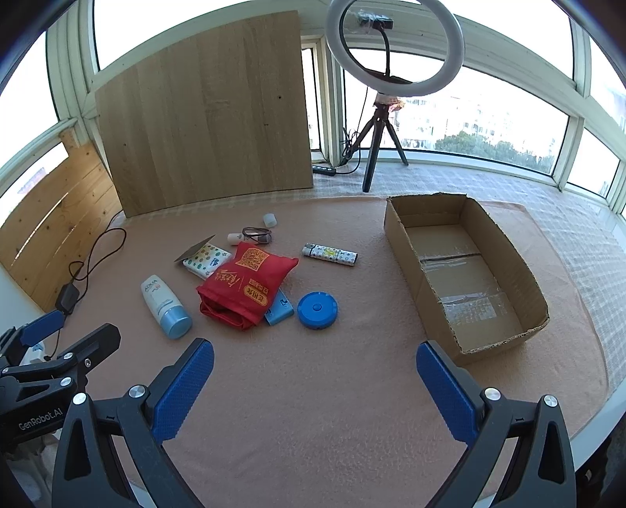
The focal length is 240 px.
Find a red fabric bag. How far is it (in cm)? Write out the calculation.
Location: (240, 292)
Edges: (219, 320), (263, 250)
Apparent span = √((263 − 219)² + (320 − 250)²) = 83 px
Actual span ≈ 10.8 cm
Depth = focal length × actual span / apparent span = 240 × 10.8 / 83 = 31.2 cm
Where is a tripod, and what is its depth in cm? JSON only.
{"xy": [379, 120], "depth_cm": 42.8}
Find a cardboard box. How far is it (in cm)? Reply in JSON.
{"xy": [479, 300], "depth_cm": 28.4}
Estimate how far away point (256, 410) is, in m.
0.23
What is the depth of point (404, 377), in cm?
24.2
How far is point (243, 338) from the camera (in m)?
0.29
